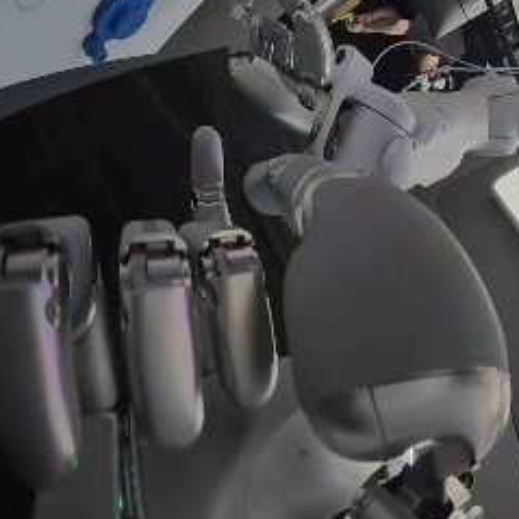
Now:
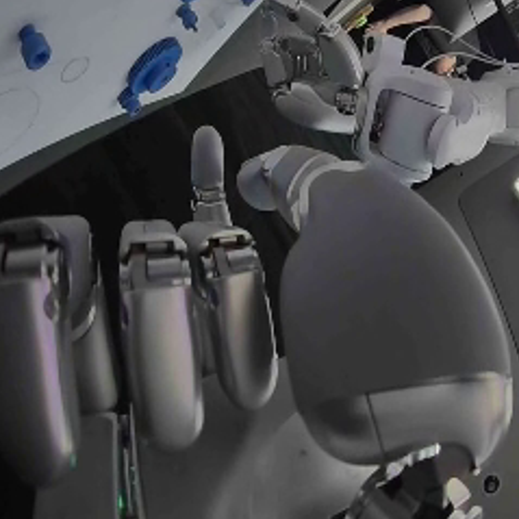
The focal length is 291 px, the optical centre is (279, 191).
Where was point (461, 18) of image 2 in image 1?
[449, 12]
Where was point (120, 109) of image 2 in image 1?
[85, 58]
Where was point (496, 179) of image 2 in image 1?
[474, 180]
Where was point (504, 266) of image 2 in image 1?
[481, 265]
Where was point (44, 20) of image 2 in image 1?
out of view
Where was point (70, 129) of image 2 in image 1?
[29, 72]
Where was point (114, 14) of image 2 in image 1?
out of view
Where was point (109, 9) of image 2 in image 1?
out of view
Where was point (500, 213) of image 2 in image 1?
[478, 213]
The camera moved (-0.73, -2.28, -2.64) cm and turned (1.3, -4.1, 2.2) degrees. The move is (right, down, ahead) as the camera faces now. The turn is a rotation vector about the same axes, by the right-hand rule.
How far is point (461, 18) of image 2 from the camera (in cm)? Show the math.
Match in image 1: (449, 12)
Lens distortion: too large to triangulate
Depth by eye ~ 126.5 cm
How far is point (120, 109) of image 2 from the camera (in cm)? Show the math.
Match in image 1: (85, 58)
Lens distortion: too large to triangulate
Depth by eye ~ 29.4 cm
